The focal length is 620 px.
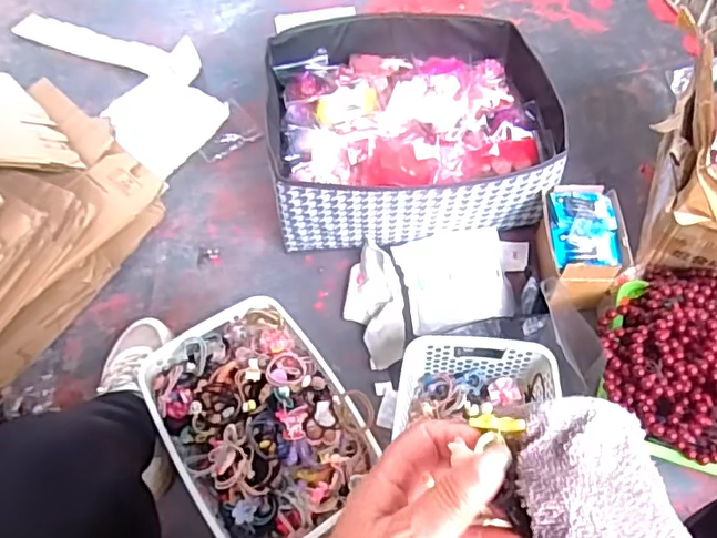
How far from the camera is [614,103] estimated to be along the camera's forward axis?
1.138 meters

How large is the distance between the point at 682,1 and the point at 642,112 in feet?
1.087

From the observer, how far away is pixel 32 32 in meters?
1.273

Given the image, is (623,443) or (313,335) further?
(313,335)

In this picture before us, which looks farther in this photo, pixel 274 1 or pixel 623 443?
pixel 274 1

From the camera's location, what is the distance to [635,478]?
0.940 feet

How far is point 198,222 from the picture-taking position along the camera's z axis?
102.6 centimetres

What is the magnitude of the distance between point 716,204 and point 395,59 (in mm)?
542

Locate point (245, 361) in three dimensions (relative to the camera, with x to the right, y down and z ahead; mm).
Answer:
(-137, 114, 785)

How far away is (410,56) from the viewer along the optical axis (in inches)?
40.76

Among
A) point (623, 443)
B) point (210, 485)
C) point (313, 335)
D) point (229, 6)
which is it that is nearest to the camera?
point (623, 443)

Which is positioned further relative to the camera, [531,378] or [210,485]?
[531,378]

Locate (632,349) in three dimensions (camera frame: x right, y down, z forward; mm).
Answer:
(338, 100, 734)

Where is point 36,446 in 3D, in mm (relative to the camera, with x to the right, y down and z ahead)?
(-200, 111, 413)

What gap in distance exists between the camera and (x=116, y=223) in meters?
0.957

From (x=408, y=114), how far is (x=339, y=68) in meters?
0.173

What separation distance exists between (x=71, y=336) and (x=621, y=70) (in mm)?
1073

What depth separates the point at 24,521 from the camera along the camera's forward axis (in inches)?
15.10

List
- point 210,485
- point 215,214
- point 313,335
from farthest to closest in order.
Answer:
point 215,214
point 313,335
point 210,485

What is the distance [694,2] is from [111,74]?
1.157 meters

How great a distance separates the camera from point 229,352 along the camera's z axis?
0.818m

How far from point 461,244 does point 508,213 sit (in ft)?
0.280

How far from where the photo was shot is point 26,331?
0.897m
